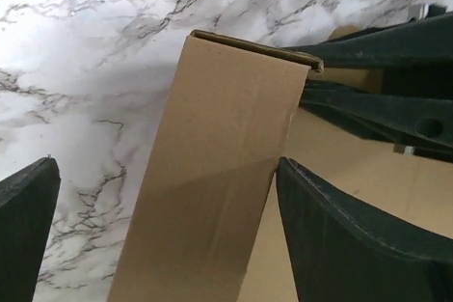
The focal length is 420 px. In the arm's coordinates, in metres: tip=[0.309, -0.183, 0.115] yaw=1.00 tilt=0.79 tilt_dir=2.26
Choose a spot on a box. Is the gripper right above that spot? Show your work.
Box: at (203, 288)
Spot straight below the gripper: (159, 161)
Offset right in the picture ≈ 0.013 m
Offset up in the picture ≈ -0.045 m
Picture right, in the arm's axes = (cos(yaw), sin(yaw)) = (cos(1.00), sin(1.00)) = (0.540, 0.841)
Picture up, in the arm's axes = (-sin(yaw), cos(yaw)) = (-0.841, 0.540)
Move = offset right × picture right + offset up × picture up = 0.013 × (0.540, 0.841) + (-0.045) × (-0.841, 0.540) = (0.045, -0.013) m
New position = tip + move = (0.309, -0.183) + (0.045, -0.013) = (0.354, -0.196) m
Distance to move = √(0.045² + (-0.013)²) = 0.047 m
Lined up (within 0.02 m)? 0.047 ≥ 0.02, so no
